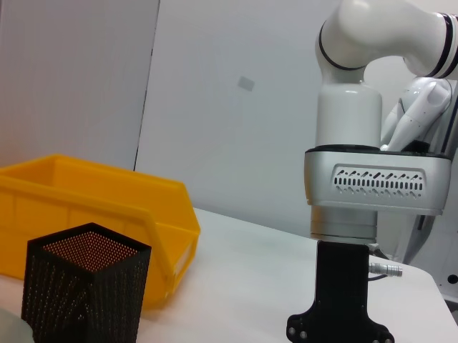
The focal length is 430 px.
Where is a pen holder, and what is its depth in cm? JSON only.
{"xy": [85, 292], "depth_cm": 32.3}
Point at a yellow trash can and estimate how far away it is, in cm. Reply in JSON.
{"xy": [92, 215], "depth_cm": 45.1}
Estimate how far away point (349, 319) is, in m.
0.376
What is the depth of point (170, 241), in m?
0.563
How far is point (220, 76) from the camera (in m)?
0.836
